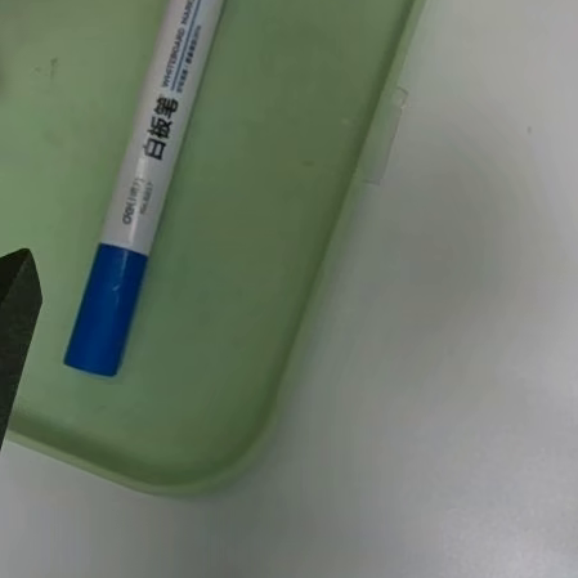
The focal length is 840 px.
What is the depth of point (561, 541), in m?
0.241
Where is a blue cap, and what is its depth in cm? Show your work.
Location: (119, 263)
Endpoints: (89, 373), (126, 248)
Apparent span = √((126 − 89)² + (373 − 248)²) = 130 px
Real span ≈ 3.9 cm
Depth = focal length × real span / apparent span = 840 × 3.9 / 130 = 25.2 cm
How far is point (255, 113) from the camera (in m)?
0.261
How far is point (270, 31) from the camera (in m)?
0.263
